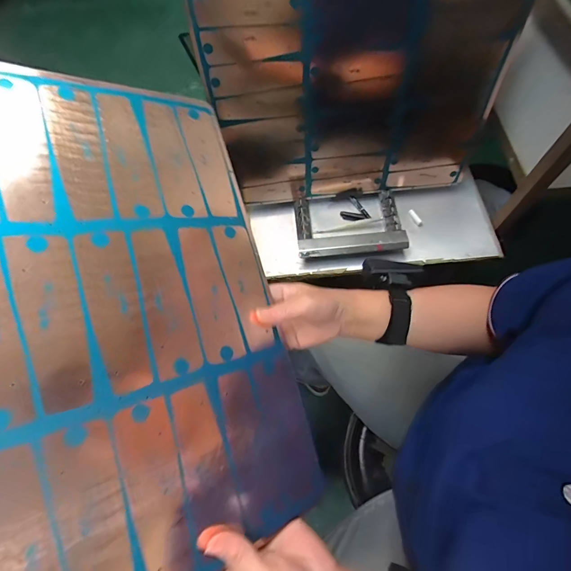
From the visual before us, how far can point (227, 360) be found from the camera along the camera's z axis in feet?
1.065

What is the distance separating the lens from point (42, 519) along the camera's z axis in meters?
0.226

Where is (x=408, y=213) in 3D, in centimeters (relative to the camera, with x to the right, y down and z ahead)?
(23.6, -13.8, 66.9)

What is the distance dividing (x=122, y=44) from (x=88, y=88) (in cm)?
127.2

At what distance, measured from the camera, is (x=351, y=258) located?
0.638 metres

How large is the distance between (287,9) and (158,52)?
1.148 m

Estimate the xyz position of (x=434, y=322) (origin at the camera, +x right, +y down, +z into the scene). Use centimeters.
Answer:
(17.4, 4.3, 41.0)

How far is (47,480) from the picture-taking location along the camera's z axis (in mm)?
233

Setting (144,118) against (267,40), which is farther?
(267,40)

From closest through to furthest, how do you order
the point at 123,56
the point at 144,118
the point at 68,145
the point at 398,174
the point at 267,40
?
1. the point at 68,145
2. the point at 144,118
3. the point at 267,40
4. the point at 398,174
5. the point at 123,56

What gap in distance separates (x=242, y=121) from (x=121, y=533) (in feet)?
1.808

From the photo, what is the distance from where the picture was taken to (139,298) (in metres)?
0.300

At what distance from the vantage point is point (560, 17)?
0.453 meters

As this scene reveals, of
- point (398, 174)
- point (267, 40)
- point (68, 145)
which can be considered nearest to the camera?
point (68, 145)

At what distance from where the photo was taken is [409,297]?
0.418 m

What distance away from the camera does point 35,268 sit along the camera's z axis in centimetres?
26.2

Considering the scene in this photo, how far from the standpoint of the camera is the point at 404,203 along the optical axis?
0.672 m

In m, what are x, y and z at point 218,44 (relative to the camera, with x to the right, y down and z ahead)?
(-0.092, -0.332, 0.483)

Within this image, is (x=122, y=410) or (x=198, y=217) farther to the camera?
(x=198, y=217)

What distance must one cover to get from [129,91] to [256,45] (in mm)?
215

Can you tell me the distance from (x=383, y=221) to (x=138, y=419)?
54.2 centimetres

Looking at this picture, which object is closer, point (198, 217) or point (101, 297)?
point (101, 297)

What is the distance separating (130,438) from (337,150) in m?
0.526
